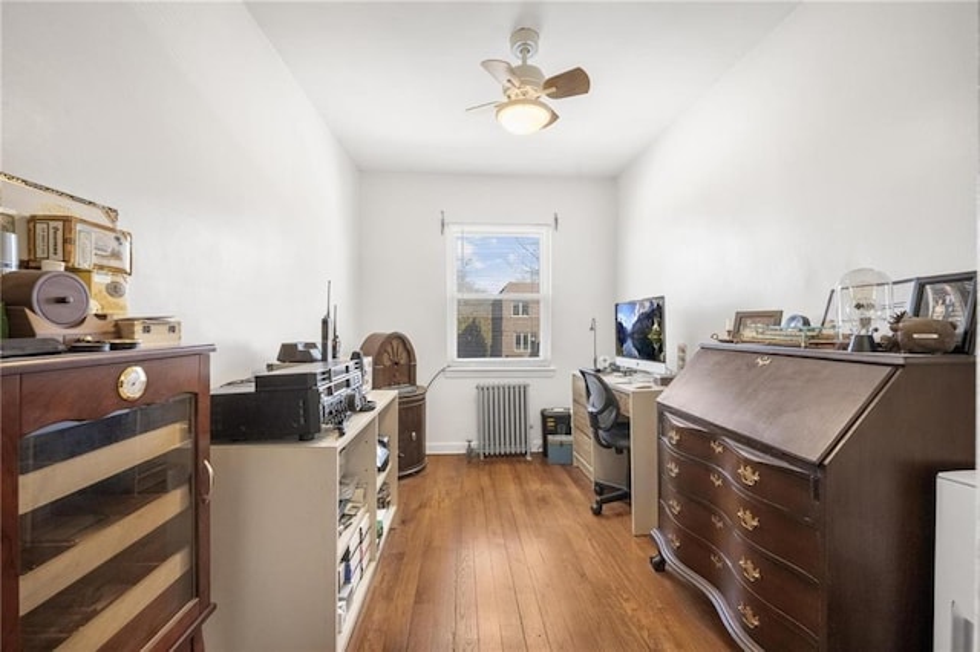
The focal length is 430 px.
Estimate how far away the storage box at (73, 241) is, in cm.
99.7
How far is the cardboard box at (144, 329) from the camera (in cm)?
109.8
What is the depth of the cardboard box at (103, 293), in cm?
109.1
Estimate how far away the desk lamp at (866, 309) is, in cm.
159.8
